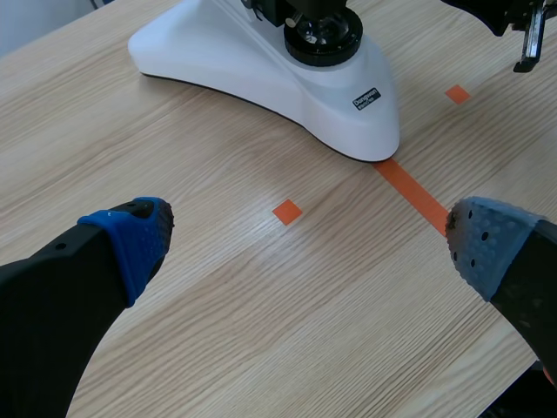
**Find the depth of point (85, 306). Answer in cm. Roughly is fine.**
8 centimetres.

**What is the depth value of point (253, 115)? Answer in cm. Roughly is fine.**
35 centimetres.

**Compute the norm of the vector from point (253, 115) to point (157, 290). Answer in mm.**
193 millimetres.

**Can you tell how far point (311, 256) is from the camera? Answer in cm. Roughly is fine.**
29 centimetres.

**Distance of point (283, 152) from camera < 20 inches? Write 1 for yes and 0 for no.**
1

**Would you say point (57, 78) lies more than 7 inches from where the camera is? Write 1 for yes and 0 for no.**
1

